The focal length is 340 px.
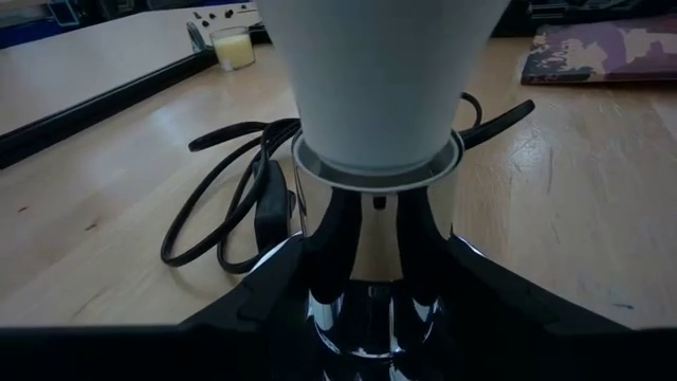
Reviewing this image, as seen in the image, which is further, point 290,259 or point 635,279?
point 635,279

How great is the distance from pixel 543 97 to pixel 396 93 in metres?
0.26

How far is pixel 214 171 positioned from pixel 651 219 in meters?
0.24

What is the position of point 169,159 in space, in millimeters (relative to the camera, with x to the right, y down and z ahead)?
(-131, -26, 260)

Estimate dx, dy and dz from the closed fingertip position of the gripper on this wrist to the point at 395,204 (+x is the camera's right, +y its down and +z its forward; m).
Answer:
(0.002, -0.017, -0.033)

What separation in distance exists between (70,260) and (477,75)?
0.34m

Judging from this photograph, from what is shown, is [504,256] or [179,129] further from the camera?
[179,129]

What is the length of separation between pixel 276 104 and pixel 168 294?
21.4cm

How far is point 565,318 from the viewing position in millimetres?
59

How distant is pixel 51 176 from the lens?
26.0 cm

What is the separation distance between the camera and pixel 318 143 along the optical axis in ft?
0.24

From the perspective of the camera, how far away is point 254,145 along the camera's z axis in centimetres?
24.3

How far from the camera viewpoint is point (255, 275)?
0.252 feet

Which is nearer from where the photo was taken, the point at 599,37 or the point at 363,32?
the point at 363,32

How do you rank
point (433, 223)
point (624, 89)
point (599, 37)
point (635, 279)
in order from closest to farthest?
1. point (433, 223)
2. point (635, 279)
3. point (624, 89)
4. point (599, 37)

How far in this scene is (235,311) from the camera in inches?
2.40

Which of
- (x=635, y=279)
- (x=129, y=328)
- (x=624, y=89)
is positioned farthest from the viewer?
(x=624, y=89)

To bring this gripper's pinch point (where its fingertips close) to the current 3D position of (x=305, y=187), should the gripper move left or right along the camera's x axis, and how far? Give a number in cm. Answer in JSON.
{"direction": "left", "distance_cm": 1.9}

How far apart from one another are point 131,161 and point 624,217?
0.32m

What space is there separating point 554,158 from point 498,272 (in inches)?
6.21

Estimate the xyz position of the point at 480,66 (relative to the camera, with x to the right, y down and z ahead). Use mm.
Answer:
(139, -127, 339)

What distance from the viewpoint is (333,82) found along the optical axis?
0.202 feet

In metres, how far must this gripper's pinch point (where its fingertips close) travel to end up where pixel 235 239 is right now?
0.09

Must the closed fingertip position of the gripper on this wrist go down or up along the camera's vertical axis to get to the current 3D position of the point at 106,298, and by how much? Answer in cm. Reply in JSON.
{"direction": "down", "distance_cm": 2.9}

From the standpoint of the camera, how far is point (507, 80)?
11.83 inches

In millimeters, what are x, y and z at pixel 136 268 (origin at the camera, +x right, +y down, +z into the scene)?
(-102, 37, 170)

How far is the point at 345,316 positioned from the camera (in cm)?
9.4
